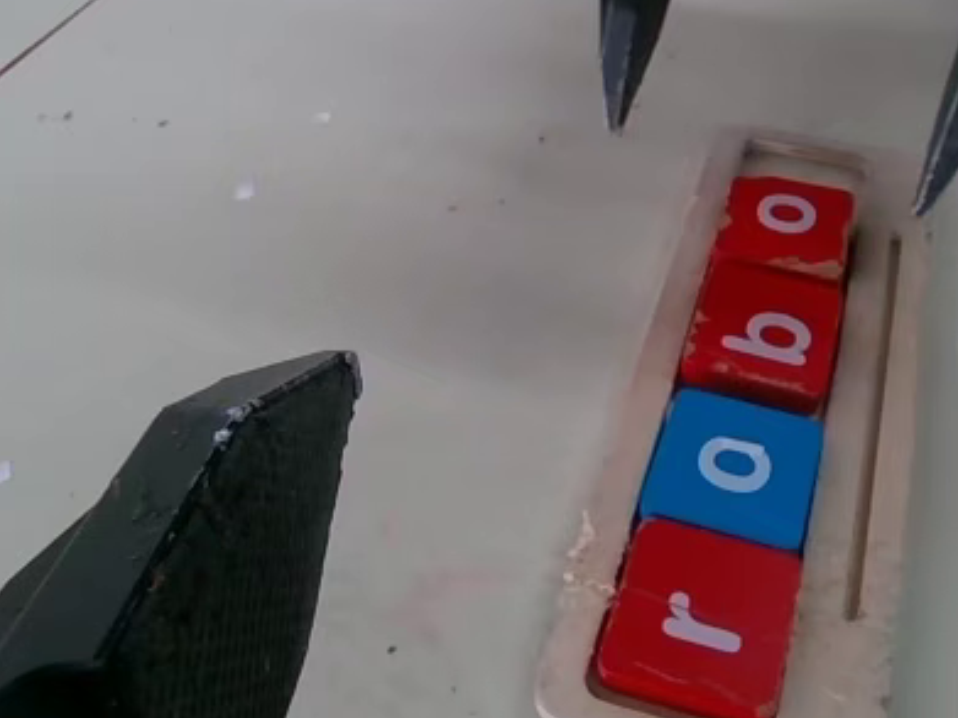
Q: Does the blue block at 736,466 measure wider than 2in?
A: no
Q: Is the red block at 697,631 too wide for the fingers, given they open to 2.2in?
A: no
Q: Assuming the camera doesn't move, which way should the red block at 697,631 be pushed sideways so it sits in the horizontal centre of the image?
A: left
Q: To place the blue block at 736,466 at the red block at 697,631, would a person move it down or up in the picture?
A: down
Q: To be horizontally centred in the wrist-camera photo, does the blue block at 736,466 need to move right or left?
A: left
